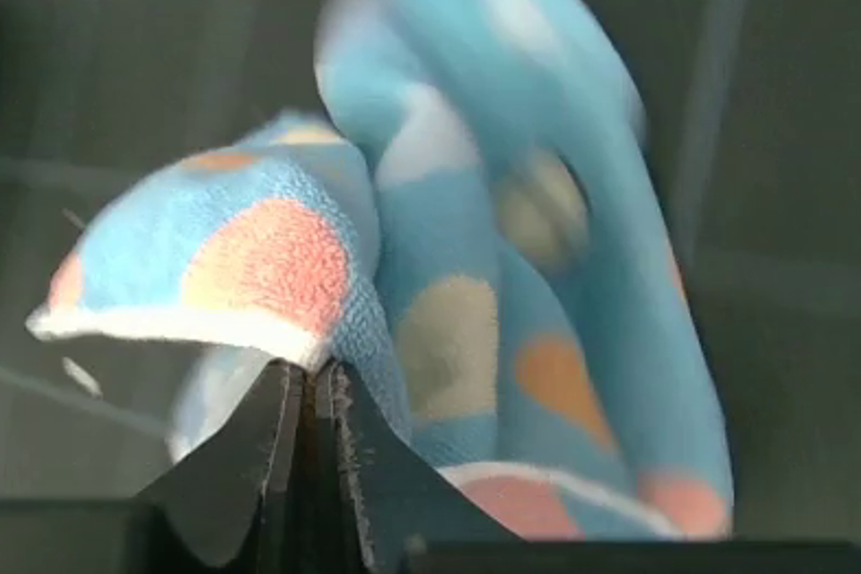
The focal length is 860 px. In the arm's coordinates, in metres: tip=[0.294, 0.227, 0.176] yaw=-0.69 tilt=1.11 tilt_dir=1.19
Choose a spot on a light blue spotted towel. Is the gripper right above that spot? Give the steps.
Light blue spotted towel: at (529, 318)
Spot straight below the gripper: (524, 399)
Gap right in the picture ≈ -0.004 m
Gap up in the picture ≈ 0.025 m
Picture right, in the arm's axes = (cos(yaw), sin(yaw)) = (cos(-0.69), sin(-0.69)) = (0.771, -0.637)
Picture up, in the arm's axes = (-sin(yaw), cos(yaw)) = (0.637, 0.771)
Move = gap right × picture right + gap up × picture up = -0.004 × (0.771, -0.637) + 0.025 × (0.637, 0.771) = (0.013, 0.022) m
Target = tip + move = (0.294, 0.227) + (0.013, 0.022) = (0.307, 0.249) m
Length of the move = √(0.013² + 0.022²) = 0.026 m
Lined up (within 0.02 m)? 0.026 ≥ 0.02, so no
